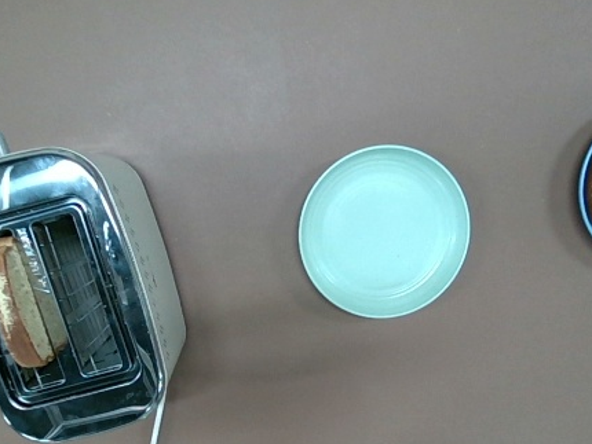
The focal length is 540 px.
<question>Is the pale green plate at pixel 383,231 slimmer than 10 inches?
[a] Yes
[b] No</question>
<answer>[a]</answer>
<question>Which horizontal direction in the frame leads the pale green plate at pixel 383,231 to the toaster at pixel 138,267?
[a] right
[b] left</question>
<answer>[b]</answer>
